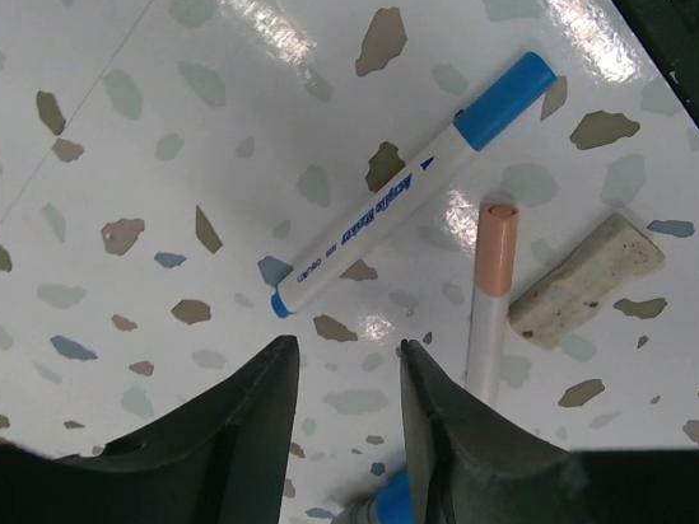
depth from camera for the spot at pixel column 432, row 134
Answer: 15.8 cm.
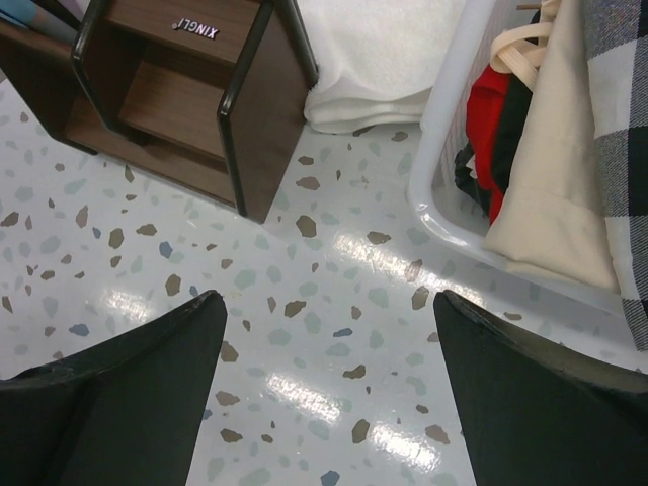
depth from camera for the spot at pixel column 489, row 419
Answer: 9.8 cm.
